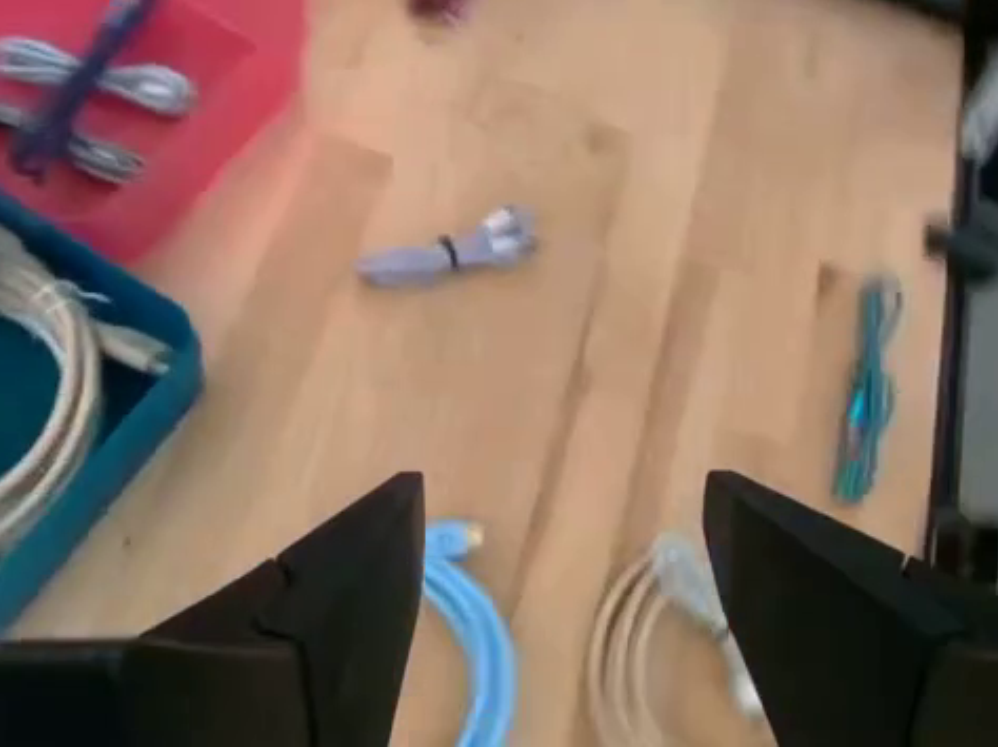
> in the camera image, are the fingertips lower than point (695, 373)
Yes
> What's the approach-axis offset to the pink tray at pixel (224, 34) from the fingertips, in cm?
About 37.4cm
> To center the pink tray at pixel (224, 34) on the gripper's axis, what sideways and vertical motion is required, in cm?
Left: 18.3cm / up: 11.1cm
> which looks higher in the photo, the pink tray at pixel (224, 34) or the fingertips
The pink tray at pixel (224, 34)
